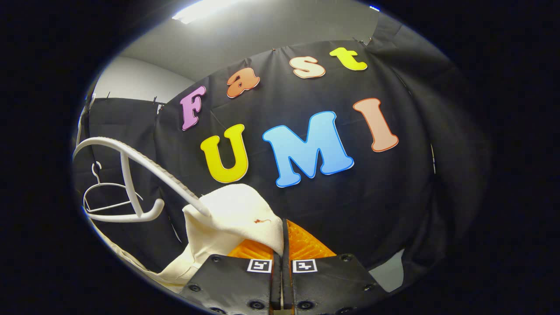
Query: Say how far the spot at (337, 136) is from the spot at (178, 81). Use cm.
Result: approx. 264.8 cm
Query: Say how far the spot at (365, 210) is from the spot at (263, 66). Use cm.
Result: approx. 105.0 cm
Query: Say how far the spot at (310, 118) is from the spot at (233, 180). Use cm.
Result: approx. 49.3 cm
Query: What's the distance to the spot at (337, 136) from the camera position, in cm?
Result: approx. 55.5 cm
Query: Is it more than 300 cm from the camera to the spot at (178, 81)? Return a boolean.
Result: false
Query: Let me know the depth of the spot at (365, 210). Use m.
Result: approx. 0.527 m
